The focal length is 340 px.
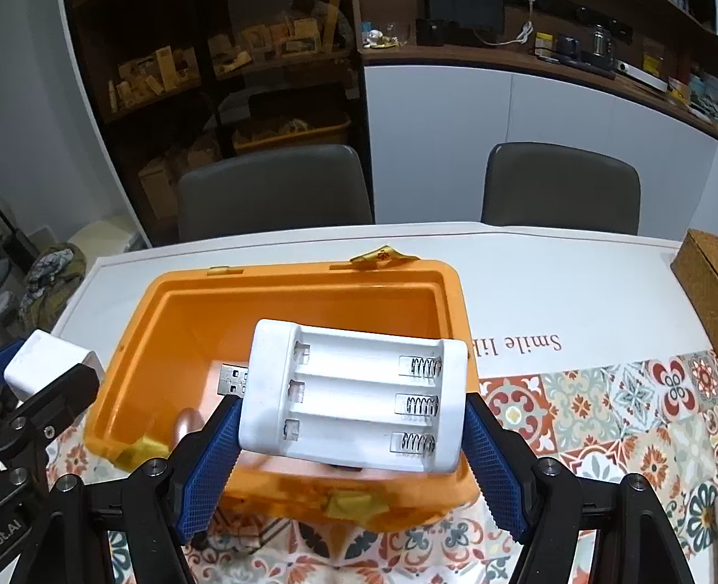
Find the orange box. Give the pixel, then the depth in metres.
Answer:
[292, 290], 0.295 metres

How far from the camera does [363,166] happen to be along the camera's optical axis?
3.064 ft

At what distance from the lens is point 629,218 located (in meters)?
0.529

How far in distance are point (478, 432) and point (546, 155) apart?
594 mm

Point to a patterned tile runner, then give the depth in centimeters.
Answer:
(619, 411), 30.2 centimeters

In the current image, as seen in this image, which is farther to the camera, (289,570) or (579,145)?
(579,145)

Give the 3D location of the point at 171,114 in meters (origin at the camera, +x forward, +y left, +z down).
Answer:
(1.094, 0.765, -0.747)

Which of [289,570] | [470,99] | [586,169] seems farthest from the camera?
[470,99]

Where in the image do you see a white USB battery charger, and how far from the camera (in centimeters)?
(355, 394), 10.9 centimeters

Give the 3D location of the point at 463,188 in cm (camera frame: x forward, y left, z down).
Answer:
(93.3, -31.0, -30.8)

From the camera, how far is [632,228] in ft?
1.759

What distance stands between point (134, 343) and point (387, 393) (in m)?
0.258

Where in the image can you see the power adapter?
(46, 367)

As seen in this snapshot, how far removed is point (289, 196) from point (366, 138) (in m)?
0.375

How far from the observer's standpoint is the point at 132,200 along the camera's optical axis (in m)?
0.982

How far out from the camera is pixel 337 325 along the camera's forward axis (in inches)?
12.78

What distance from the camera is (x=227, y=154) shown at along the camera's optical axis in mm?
940

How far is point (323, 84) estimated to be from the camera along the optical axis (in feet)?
3.604

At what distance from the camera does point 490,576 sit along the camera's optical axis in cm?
20.8

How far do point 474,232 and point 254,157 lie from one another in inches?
16.64

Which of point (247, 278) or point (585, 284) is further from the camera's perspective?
point (585, 284)
